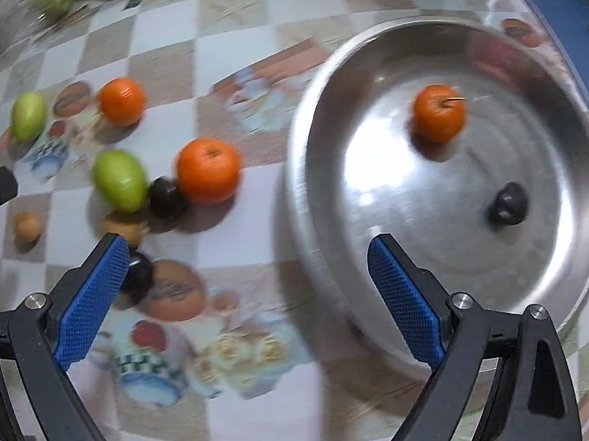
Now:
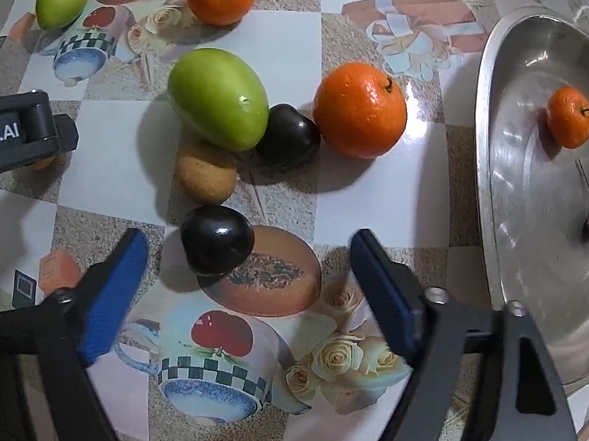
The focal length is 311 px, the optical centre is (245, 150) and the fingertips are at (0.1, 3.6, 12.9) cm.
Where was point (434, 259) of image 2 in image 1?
[296, 269]
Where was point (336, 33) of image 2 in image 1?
[204, 112]
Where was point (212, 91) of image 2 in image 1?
[106, 179]
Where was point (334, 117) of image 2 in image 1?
[180, 181]
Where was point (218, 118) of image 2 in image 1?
[111, 195]
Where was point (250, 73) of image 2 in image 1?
[132, 161]
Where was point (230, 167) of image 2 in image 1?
[134, 224]
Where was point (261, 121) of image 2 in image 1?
[138, 193]
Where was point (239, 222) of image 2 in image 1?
[139, 257]
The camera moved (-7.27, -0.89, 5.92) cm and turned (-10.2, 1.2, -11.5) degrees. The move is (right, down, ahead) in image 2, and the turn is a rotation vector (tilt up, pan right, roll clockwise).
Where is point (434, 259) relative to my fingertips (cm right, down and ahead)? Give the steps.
In image 1: (296, 269)
Lens distortion: too large to triangulate
Depth ≈ 11.7 cm
Right of the camera ≈ 8.7 cm
Down from the camera ≈ 5.0 cm
Offset = (right, down, depth) − fingertips = (8.7, 5.0, 11.7) − (0.1, 3.6, 12.9) = (8.6, 1.4, -1.2) cm
Is that point where the fingertips would close? no
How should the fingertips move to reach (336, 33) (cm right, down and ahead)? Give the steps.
In image 1: (204, 112)
Lens distortion: significant, but it mostly cancels in the depth
With the camera's turn undone = (204, 112) rotated by (10.2, -1.2, 11.5) degrees = (210, 46)
Shift in x = 210 − 336 = -126 px
Pixels from centre = 210 − 245 = -35 px
Depth = (focal length × move right − pixels from centre × move ahead) / shift = (311 × (-7.27) − (-35) × 5.92) / (-126) = (-2260.97 − (-207.2)) / (-126) = -2053.77 / (-126) = 16.3 cm
Right of the camera ≈ 5.2 cm
Down from the camera ≈ -6.7 cm
Offset = (right, down, depth) − fingertips = (5.2, -6.7, 16.3) − (0.1, 3.6, 12.9) = (5.1, -10.3, 3.4) cm
Is that point where the fingertips would close? no
